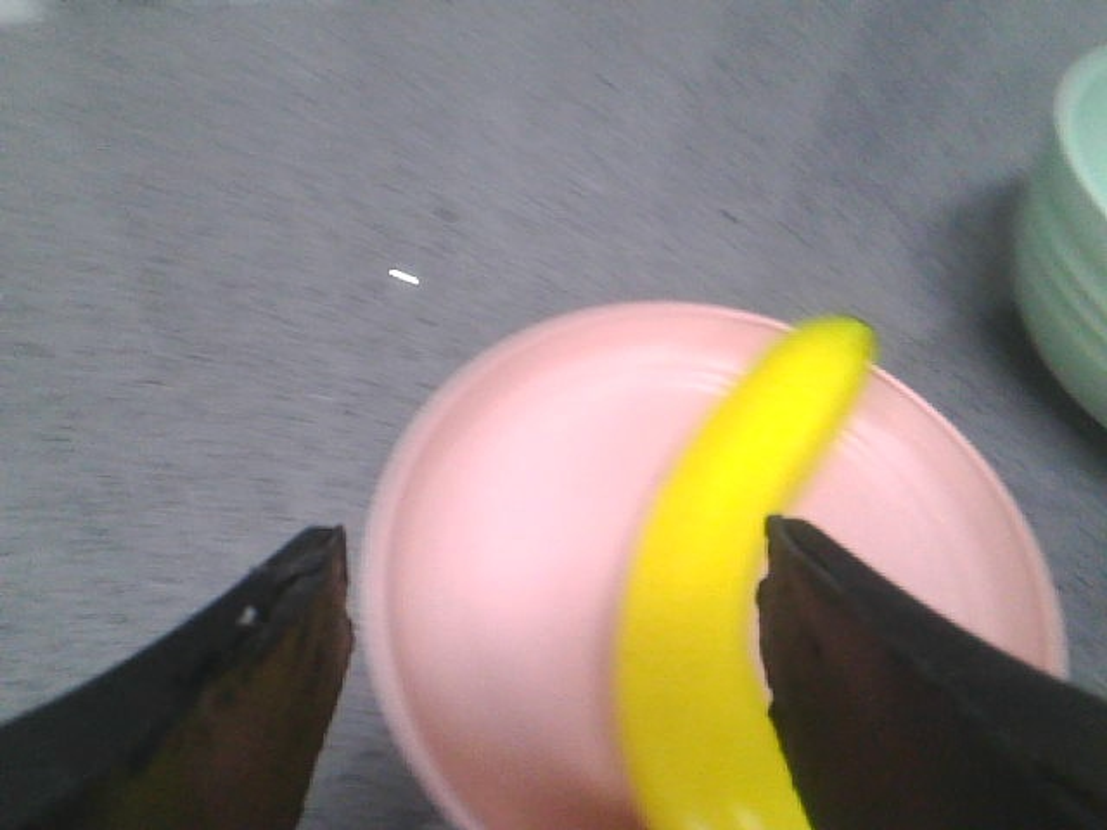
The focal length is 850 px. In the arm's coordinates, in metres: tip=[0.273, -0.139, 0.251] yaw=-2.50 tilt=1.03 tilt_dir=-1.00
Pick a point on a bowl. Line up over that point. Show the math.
Bowl: at (516, 488)
Where the gripper would land: (479, 810)
Offset right in the image ≈ 0.007 m
Offset up in the image ≈ 0.096 m
Image right, in the arm's axes = (cos(yaw), sin(yaw)) = (cos(-2.50), sin(-2.50)) = (-0.801, -0.598)
Image up, in the arm's axes = (-sin(yaw), cos(yaw)) = (0.598, -0.801)
Move = offset right · image right + offset up · image up = 0.007 · (-0.801, -0.598) + 0.096 · (0.598, -0.801) = (0.052, -0.081) m
Goal = tip + move = (0.273, -0.139) + (0.052, -0.081) = (0.325, -0.220) m
Distance to move = √(0.052² + (-0.081)²) = 0.096 m
Lined up already (within 0.02 m)? 0.096 ≥ 0.02, so no
